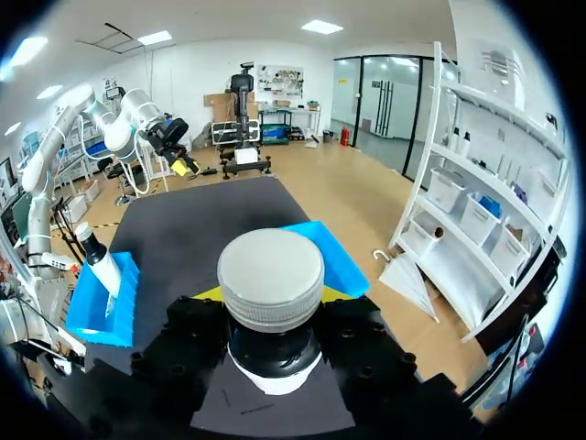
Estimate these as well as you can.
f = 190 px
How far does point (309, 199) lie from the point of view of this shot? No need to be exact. Roughly 2206mm.
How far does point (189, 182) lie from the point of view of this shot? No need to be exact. Roughly 2481mm.
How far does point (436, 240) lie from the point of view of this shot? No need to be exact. Roughly 1051mm.
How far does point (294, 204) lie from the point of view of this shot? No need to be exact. Roughly 687mm.
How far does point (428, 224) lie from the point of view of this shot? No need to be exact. Roughly 1198mm.
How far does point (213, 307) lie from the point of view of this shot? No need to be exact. Roughly 79mm.
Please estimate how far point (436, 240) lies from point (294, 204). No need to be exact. Estimated: 1135mm.
